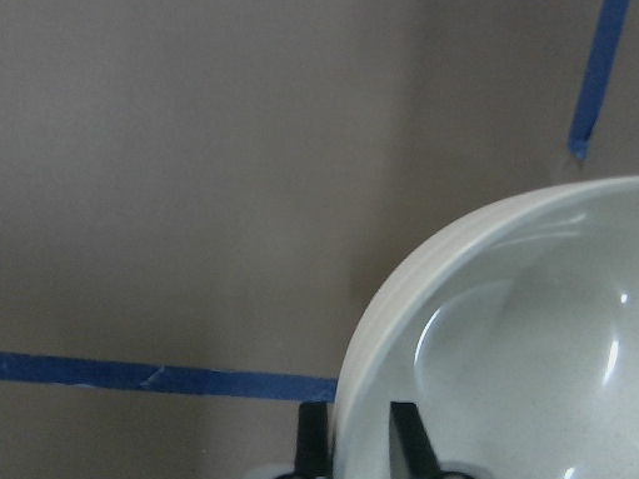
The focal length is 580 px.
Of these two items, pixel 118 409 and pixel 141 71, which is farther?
pixel 118 409

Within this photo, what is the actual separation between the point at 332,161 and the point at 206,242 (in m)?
0.05

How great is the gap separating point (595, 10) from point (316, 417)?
16.4 centimetres

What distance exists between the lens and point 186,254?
19.4 cm

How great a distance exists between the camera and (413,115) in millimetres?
196

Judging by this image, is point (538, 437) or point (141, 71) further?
point (538, 437)

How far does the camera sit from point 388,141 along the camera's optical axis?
0.20 metres

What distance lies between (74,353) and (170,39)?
0.11m

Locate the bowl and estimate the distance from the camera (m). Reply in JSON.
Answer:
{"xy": [537, 342], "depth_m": 0.201}

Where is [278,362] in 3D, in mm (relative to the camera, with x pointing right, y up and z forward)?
(-15, -44, 208)

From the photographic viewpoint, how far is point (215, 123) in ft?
0.61

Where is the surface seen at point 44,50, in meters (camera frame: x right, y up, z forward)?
(-0.083, 0.057, 0.172)

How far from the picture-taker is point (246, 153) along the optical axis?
19.0 cm

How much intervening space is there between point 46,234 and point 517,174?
0.528 ft

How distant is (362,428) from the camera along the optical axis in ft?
0.64

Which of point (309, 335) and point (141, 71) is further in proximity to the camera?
point (309, 335)

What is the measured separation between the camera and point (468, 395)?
203mm

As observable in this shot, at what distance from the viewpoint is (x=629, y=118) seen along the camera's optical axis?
21.0 centimetres
